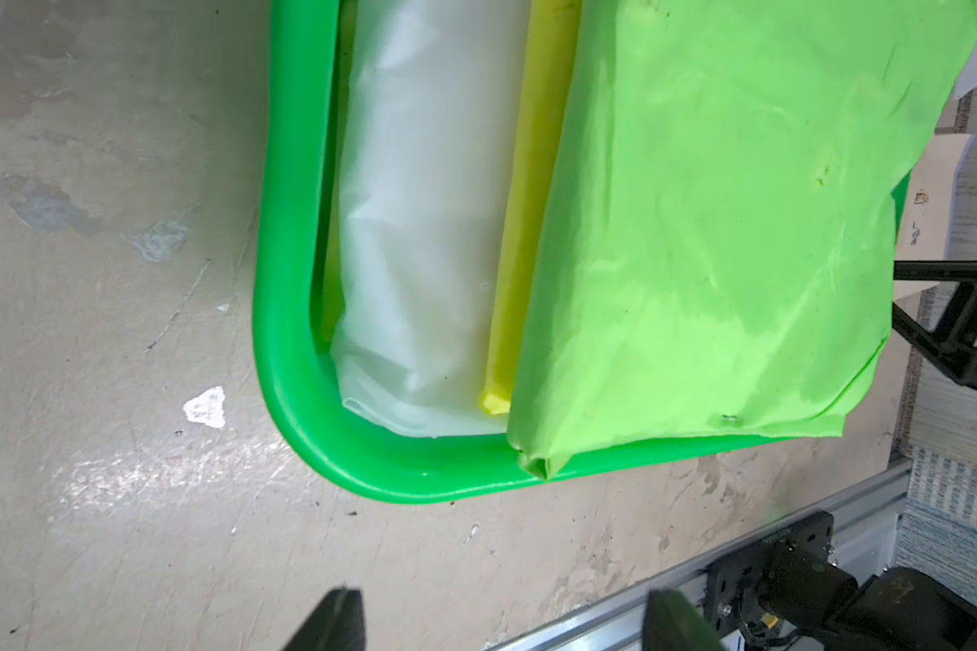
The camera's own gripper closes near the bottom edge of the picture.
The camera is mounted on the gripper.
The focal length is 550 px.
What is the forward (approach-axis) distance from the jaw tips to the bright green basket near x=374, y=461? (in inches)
Still 2.8in.
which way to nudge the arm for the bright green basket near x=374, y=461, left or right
From what I can see, left.
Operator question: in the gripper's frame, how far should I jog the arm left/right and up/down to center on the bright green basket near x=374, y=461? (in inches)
Move 1.8in to the left and 1.1in down.
